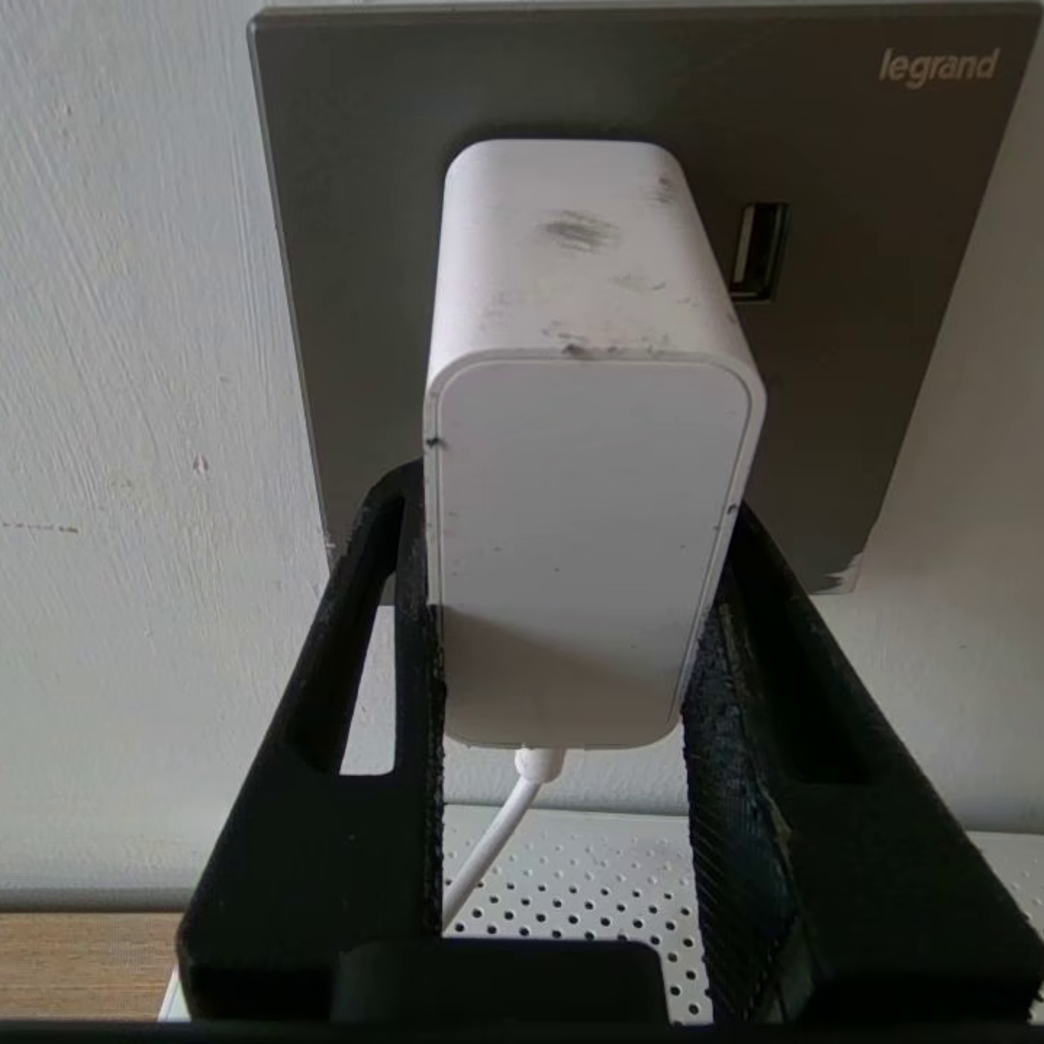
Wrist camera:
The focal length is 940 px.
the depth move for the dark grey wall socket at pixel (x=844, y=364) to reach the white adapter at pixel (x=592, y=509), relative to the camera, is closer
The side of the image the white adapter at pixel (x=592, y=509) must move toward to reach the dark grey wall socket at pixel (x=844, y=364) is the right.
